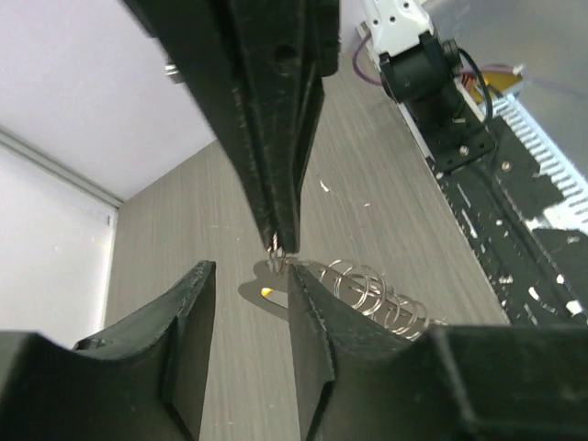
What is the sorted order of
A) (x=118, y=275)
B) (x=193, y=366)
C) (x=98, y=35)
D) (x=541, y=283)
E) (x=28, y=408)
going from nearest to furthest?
(x=28, y=408) → (x=193, y=366) → (x=541, y=283) → (x=98, y=35) → (x=118, y=275)

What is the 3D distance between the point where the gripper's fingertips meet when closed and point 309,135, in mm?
71

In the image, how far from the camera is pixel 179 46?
0.381 ft

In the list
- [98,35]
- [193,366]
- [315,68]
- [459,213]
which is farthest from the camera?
[98,35]

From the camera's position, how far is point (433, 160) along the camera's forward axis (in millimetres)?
562

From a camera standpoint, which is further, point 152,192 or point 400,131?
point 152,192

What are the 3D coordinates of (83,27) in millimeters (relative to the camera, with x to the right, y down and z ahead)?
(-379, -349, 678)

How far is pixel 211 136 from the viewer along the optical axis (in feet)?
3.02

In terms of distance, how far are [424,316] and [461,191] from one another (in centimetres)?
16.4

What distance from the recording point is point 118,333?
7.8cm

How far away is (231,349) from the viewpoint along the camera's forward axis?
60.0 centimetres

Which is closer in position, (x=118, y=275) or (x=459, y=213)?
(x=459, y=213)

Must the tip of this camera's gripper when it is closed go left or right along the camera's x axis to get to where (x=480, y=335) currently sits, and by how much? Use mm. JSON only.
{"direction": "right", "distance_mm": 33}

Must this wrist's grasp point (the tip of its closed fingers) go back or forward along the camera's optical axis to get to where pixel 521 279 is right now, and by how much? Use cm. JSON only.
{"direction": "forward", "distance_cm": 28.9}

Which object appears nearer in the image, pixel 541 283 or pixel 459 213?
pixel 541 283

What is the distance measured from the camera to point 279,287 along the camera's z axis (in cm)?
60.6

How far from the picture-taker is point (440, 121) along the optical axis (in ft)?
1.84

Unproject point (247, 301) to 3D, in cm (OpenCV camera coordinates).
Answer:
(-7.5, 12.9, 62.6)

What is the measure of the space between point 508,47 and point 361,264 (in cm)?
36.6

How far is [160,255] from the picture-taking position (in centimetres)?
80.9

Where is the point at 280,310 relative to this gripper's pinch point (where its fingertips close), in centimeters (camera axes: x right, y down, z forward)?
(-0.4, 11.6, 44.1)

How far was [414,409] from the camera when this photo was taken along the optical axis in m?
0.04

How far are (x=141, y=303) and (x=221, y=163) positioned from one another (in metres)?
0.33

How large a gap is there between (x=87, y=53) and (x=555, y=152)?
0.77 meters

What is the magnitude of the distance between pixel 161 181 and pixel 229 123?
2.841 ft

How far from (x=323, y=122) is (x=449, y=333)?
0.71m

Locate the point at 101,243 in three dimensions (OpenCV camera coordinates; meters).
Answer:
(-0.477, 0.058, 0.941)
